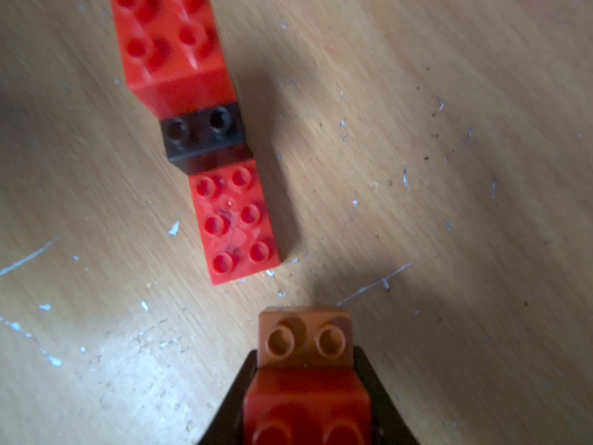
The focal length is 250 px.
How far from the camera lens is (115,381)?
12.2 cm

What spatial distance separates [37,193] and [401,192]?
19.4 cm

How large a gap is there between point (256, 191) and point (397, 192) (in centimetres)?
7.8

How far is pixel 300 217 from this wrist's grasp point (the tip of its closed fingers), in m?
0.065

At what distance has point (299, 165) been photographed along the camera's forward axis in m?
0.138

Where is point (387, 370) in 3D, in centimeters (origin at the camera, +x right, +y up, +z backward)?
(4.7, -7.0, -12.8)

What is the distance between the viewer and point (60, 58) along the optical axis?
138 millimetres

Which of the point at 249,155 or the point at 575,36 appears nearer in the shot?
the point at 249,155

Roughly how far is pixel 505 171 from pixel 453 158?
0.101 feet

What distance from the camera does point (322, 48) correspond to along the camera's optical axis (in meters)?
0.146

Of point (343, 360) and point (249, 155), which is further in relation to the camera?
point (249, 155)

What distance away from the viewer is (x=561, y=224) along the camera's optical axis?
14.0 centimetres

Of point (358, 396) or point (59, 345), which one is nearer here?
point (358, 396)

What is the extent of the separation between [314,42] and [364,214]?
0.099 m

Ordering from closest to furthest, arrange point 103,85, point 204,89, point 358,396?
point 358,396 < point 204,89 < point 103,85

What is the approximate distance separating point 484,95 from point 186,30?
162 mm

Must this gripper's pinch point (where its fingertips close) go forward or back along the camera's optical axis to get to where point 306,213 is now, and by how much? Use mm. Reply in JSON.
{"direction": "forward", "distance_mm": 39}

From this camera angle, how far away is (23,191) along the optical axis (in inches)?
5.10

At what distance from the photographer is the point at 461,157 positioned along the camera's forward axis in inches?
5.60

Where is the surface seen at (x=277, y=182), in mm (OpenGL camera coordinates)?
(-10, 21, -136)

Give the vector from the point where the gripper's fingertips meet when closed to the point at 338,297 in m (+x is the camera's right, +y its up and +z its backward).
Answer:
(0.022, 0.013, -0.035)

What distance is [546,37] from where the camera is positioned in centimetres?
15.3

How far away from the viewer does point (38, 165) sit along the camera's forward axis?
0.431 ft

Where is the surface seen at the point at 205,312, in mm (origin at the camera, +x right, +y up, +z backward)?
(-46, -42, -127)

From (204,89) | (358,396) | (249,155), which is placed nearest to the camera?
(358,396)

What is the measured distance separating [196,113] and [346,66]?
0.313 feet

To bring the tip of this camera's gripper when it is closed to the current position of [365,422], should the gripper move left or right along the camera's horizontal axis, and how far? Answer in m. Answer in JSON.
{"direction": "right", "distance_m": 0.017}
